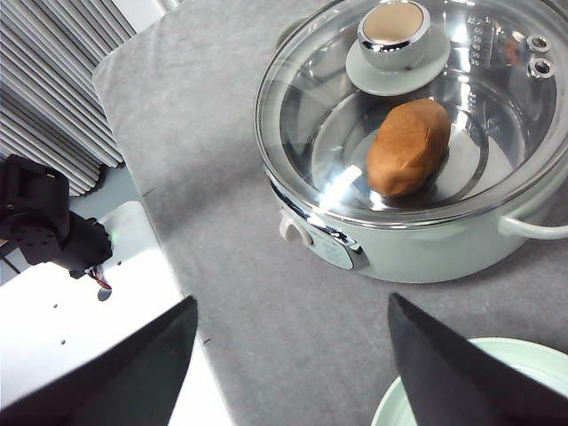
Tell me how far into the scene the potato at (408, 147) sits, measured from the camera. Measure in m. Just the number.
Answer: 0.320
How far is the potato at (408, 147) from the spot at pixel (408, 76)? Measure in m. Just the number.
Answer: 0.068
How far is the spot at pixel (11, 299) from where the picture was taken? Measure in m. Just the number.
Answer: 0.516
quick check: the spot at pixel (465, 145) or the spot at pixel (408, 76) closer to cam?
Answer: spot at pixel (408, 76)
